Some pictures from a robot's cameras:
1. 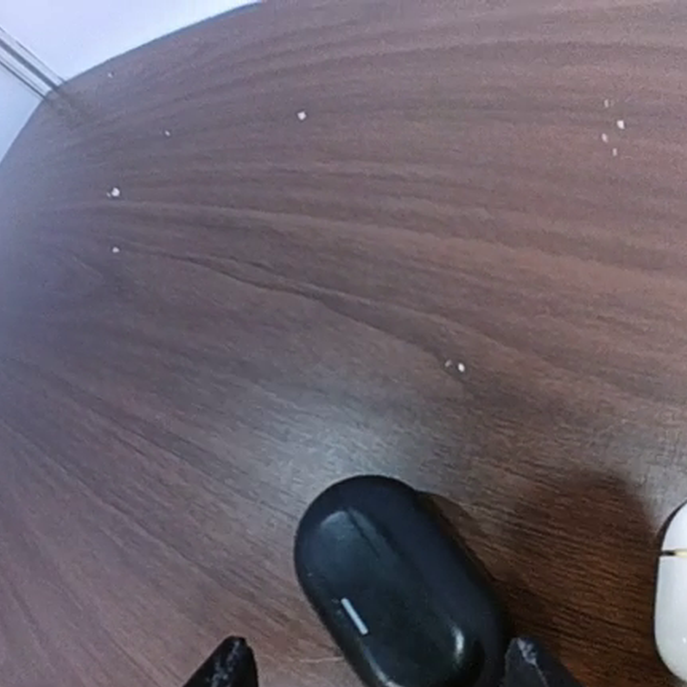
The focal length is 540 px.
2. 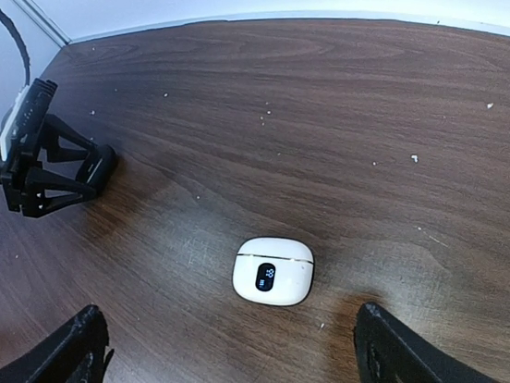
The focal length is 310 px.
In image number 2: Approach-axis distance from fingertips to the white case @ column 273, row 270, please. Roughly 3.3 inches ahead of the tips.
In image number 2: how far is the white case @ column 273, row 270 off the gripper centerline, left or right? 1.1 inches right.
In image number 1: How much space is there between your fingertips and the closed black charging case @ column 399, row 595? The gap is 0.9 inches.
